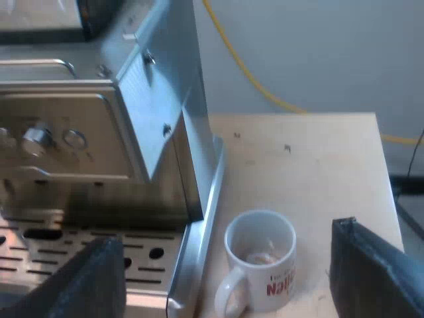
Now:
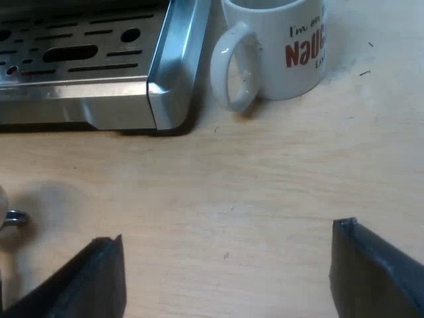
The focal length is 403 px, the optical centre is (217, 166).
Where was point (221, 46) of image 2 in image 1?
[225, 283]
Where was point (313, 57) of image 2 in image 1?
[285, 289]
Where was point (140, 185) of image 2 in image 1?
out of view
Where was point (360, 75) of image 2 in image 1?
[319, 299]
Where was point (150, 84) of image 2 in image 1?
[169, 300]
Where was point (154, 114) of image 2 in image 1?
out of view
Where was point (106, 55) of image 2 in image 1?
[138, 269]
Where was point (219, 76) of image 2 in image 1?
[221, 305]
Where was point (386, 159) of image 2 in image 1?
out of view
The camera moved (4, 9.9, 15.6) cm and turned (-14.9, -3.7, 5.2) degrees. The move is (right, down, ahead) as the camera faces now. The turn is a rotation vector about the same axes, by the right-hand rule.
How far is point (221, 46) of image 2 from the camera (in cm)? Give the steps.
In image 1: (225, 283)
Lens distortion: small
With the camera's turn undone = (225, 283) rotated by (14.9, 3.7, -5.2) degrees = (256, 173)
Parallax in y = 173 − 46 = 127 px
Pixels from centre = 173 − 166 = 7 px
Depth = (focal length × move down − pixels from centre × move ahead) ÷ parallax = (403 × 9.9 − 7 × 15.6) ÷ 127 = (3989.7 − 109.2) ÷ 127 = 3880.5 ÷ 127 = 30.6 cm
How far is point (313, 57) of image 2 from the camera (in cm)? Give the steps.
In image 1: (285, 289)
Lens distortion: small
With the camera's turn undone = (285, 289) rotated by (14.9, 3.7, -5.2) degrees = (315, 174)
Parallax in y = 174 − 57 = 117 px
Pixels from centre = 174 − 166 = 8 px
Depth = (focal length × move down − pixels from centre × move ahead) ÷ parallax = (403 × 9.9 − 8 × 15.6) ÷ 117 = (3989.7 − 124.8) ÷ 117 = 3864.9 ÷ 117 = 33.0 cm
